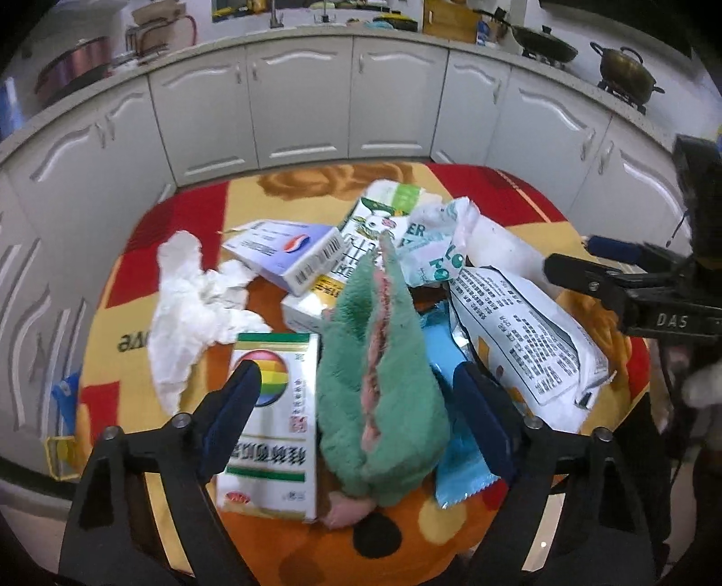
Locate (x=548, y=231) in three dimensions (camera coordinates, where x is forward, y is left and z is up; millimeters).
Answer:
(284, -240, 80)

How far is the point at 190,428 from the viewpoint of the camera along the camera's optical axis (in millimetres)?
63

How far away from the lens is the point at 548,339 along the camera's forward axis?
0.11 m

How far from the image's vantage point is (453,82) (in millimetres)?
971

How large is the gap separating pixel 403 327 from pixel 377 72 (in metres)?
1.33

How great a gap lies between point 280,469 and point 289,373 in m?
0.05

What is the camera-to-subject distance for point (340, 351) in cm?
13.0

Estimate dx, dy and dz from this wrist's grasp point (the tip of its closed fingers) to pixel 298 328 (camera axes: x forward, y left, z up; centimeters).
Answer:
(4.3, 3.8, 1.3)

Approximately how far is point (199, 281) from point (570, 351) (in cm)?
23.6

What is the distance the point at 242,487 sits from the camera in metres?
0.10

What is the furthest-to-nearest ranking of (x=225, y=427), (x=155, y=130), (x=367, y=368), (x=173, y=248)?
(x=155, y=130) → (x=173, y=248) → (x=367, y=368) → (x=225, y=427)

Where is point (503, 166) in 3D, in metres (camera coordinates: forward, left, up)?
(0.876, -0.561, 0.492)

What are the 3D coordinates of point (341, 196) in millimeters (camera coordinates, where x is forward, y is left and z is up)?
(291, 17, 107)

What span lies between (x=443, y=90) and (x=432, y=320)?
143.2 centimetres

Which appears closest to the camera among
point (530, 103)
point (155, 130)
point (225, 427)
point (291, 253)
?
point (225, 427)

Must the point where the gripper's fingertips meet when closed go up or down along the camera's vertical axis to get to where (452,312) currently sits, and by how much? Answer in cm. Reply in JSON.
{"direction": "up", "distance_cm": 2.5}

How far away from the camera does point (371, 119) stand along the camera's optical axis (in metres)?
1.17

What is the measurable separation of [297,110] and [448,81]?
2.440 ft

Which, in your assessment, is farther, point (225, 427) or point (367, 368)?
point (367, 368)

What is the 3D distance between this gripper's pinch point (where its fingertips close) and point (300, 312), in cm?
5.0

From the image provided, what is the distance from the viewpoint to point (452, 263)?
0.14m

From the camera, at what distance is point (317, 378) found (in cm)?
13.4

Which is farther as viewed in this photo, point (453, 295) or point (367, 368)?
point (453, 295)

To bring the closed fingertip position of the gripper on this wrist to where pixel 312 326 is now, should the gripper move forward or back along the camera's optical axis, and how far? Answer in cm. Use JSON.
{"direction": "forward", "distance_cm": 3.3}

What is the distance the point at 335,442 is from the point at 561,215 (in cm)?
41.2

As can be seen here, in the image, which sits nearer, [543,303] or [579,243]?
[543,303]

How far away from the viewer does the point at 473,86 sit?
0.86 meters
